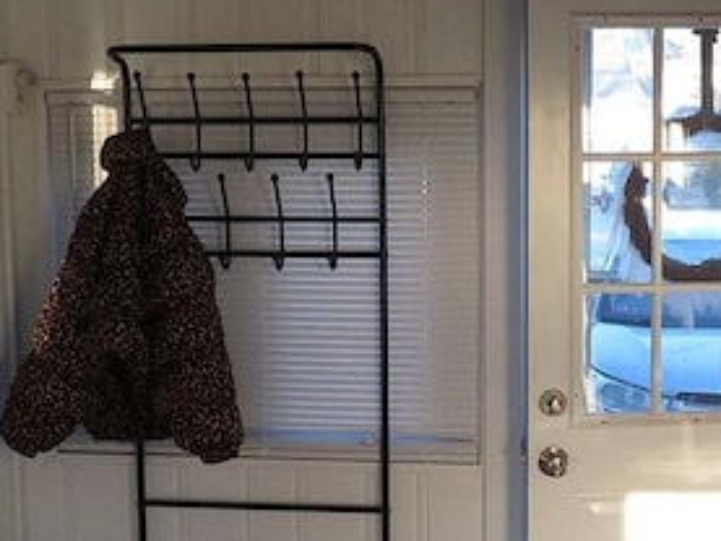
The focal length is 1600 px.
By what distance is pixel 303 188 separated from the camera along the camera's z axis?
12.6 feet

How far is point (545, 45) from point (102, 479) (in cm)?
153

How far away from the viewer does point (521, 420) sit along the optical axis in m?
3.83

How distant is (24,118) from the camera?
12.9ft

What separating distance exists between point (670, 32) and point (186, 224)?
1190 mm

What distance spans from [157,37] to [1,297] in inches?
29.2

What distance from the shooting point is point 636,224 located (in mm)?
3690

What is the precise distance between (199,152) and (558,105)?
87 centimetres

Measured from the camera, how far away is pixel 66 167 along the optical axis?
3969 mm

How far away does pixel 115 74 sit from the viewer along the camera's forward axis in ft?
12.9

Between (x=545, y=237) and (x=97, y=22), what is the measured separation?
122 centimetres

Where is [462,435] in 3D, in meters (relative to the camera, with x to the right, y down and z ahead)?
(0.25, 0.40, 3.86)

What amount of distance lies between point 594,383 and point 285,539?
2.83 ft

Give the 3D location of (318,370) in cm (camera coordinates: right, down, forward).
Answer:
(-10, 25, 389)

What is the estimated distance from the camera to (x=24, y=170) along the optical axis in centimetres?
396

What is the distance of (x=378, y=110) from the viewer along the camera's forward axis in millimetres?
3711

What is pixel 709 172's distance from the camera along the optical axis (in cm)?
368

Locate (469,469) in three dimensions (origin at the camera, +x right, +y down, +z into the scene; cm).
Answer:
(26, 48, 385)
